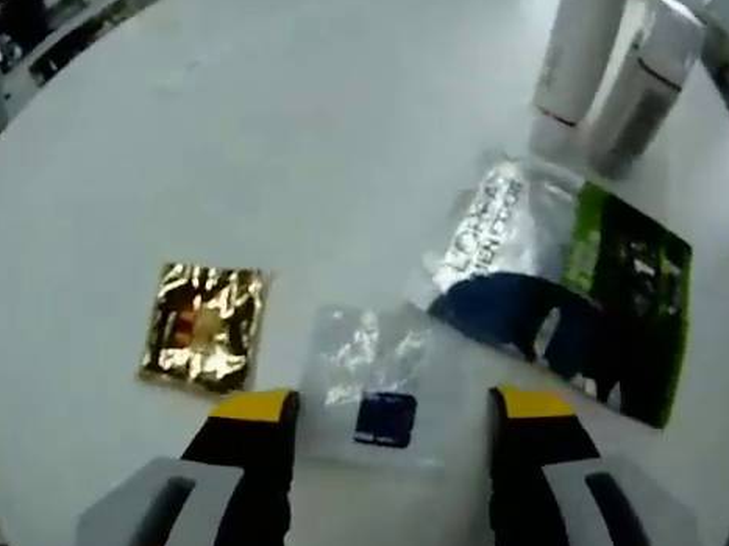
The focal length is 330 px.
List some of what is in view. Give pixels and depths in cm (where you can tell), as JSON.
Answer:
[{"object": "white table", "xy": [261, 117], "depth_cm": 20.6}, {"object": "gold sachet", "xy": [202, 323], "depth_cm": 14.4}, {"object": "small clear sachet", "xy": [370, 382]}]

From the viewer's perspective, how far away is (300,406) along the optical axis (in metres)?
0.128

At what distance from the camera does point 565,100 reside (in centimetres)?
13.4

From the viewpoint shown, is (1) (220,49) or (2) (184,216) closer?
(2) (184,216)

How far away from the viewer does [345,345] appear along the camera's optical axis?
0.138 metres

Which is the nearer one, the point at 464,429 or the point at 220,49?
the point at 464,429

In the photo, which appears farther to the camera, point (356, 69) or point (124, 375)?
point (356, 69)

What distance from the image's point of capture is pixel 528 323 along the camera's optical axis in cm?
13.2

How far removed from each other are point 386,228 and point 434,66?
6.34 inches

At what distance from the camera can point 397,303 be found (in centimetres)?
14.4

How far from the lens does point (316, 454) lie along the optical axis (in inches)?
4.69

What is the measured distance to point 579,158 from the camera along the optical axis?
0.555 ft

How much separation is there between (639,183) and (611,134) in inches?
2.15

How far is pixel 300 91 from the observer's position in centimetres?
21.6

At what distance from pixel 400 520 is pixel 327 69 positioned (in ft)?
0.958

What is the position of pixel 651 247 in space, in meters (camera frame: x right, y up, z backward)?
(0.168, 0.010, -0.140)

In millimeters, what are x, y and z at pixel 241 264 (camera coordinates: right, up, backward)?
(-61, 3, -157)

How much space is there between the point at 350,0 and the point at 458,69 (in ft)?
0.702
